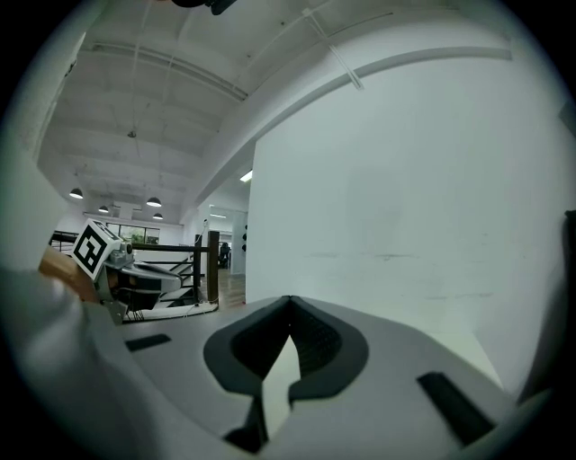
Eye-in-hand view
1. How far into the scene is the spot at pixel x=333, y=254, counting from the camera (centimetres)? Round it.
62 cm
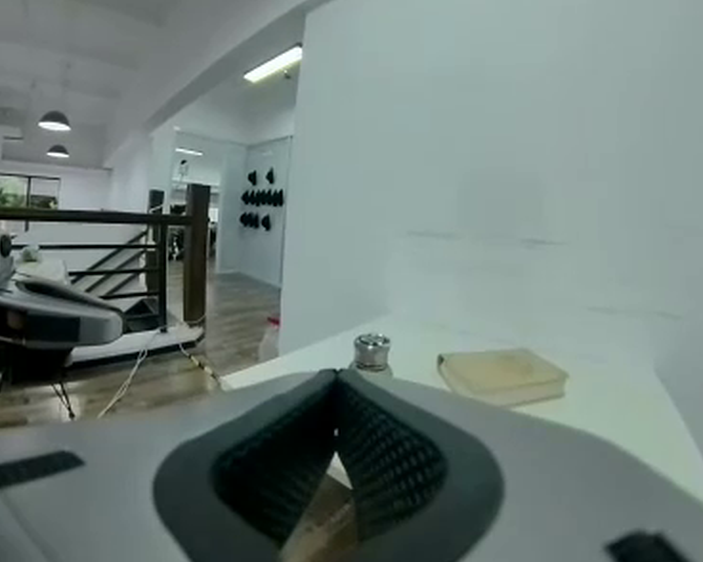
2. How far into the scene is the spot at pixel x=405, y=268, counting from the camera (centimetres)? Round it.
96 cm
